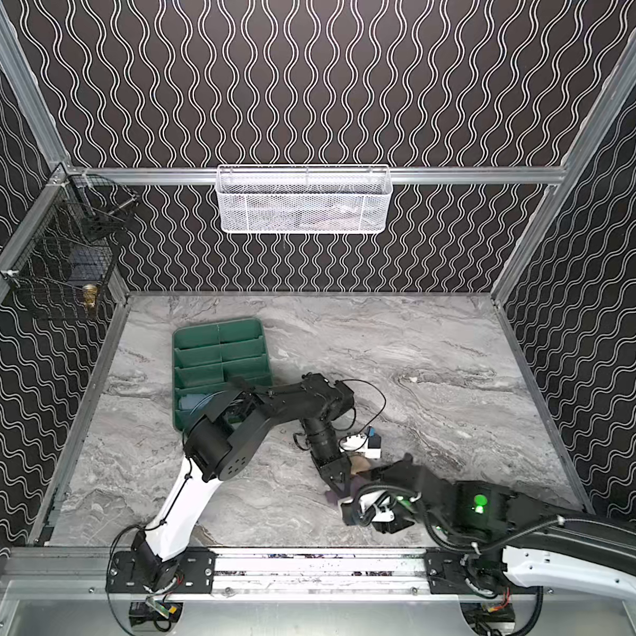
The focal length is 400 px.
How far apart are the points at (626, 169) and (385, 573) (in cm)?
93.4
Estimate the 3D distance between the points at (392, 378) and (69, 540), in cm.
81.5
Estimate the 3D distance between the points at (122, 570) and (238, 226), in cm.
74.6
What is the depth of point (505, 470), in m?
0.892
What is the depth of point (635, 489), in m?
0.760
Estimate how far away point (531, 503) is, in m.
0.535
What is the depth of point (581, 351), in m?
0.914
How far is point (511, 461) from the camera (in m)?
0.902
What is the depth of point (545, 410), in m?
1.040
